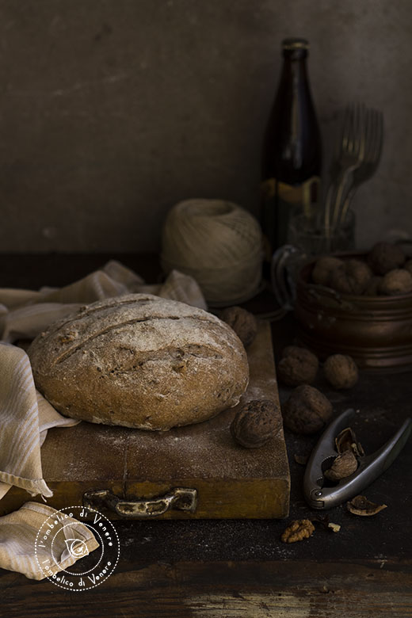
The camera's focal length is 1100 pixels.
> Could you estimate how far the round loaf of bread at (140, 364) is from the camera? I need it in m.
0.922 m.
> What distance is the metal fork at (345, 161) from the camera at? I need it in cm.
120.9 cm.
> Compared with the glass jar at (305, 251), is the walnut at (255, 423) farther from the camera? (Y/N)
N.
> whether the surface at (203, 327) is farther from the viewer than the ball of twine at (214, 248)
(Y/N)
N.
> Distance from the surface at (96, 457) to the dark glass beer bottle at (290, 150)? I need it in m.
0.466 m.
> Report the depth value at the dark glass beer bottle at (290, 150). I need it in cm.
120.7 cm.
